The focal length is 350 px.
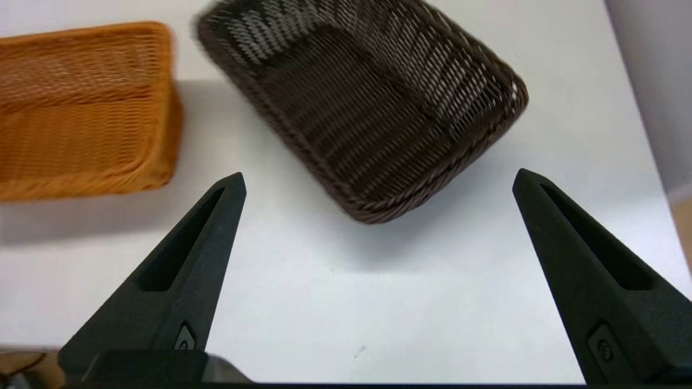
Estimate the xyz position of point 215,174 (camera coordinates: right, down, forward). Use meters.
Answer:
(-0.120, -0.039, 0.424)

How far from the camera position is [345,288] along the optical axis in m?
0.367

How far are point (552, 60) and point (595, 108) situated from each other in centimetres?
10.4

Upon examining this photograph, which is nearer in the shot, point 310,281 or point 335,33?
point 310,281

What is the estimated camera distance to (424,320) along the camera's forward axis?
35.4cm

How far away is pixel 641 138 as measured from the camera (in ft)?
1.460

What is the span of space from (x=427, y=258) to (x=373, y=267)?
0.062 metres

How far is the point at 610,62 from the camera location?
51.3cm

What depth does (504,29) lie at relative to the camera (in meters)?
0.546

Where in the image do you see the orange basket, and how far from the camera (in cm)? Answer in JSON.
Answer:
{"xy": [81, 119], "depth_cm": 44.3}

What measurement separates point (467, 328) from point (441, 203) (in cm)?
14.3

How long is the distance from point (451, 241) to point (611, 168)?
9.59 inches

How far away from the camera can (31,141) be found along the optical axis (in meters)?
0.428

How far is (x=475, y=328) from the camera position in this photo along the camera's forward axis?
1.154 feet

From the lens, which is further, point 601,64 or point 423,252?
point 601,64

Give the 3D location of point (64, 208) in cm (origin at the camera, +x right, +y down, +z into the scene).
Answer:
(-30.1, 0.3, 40.1)

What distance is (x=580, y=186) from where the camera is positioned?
16.12 inches
